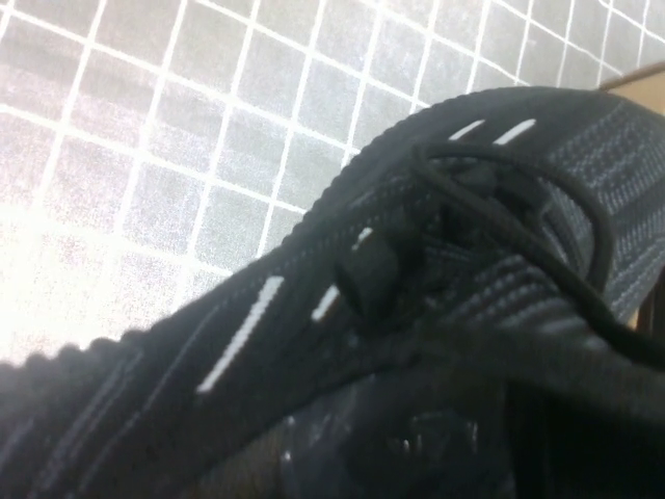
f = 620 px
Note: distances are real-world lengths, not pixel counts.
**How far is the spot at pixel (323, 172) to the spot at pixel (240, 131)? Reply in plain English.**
Roughly 0.056 meters.

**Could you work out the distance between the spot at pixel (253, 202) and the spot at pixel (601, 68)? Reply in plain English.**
They're about 0.307 meters apart.

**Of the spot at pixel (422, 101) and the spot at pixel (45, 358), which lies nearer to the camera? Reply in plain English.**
It's the spot at pixel (45, 358).

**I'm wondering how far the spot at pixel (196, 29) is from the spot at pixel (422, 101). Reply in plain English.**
Approximately 0.152 meters.

